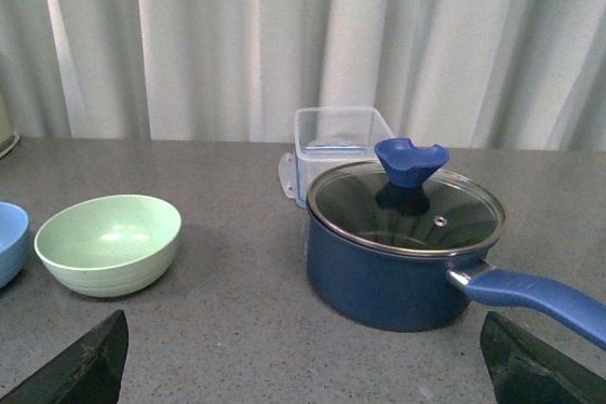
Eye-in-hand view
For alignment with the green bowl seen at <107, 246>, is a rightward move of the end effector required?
No.
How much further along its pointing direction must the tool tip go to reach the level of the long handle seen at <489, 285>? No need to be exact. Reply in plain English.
Only counting the approach direction, the long handle seen at <489, 285> is forward of the fingertip plane by 6in.
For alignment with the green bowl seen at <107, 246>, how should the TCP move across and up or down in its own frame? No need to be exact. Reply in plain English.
The in-plane displacement from the gripper axis to the green bowl seen at <107, 246> amounts to 7in to the left and 7in down.
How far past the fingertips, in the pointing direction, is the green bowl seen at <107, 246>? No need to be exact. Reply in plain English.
Ignoring sideways offset, the green bowl seen at <107, 246> is ahead of the fingertips along the approach axis by 12in.
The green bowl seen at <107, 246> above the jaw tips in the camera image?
Yes.
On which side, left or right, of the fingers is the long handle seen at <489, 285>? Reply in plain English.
To grasp the long handle seen at <489, 285>, the jaws have to slide right.
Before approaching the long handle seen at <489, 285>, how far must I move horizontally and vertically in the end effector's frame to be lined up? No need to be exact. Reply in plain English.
The in-plane displacement from the gripper axis to the long handle seen at <489, 285> amounts to 6in to the right and 5in down.
